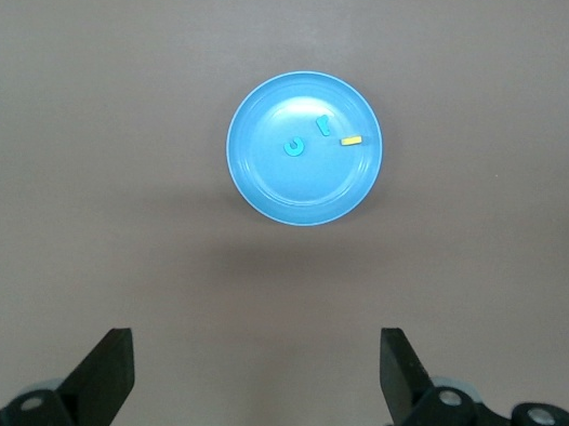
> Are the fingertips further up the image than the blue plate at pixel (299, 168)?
no
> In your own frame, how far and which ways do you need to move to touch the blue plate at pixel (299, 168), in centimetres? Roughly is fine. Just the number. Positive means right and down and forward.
[3, -4, 40]
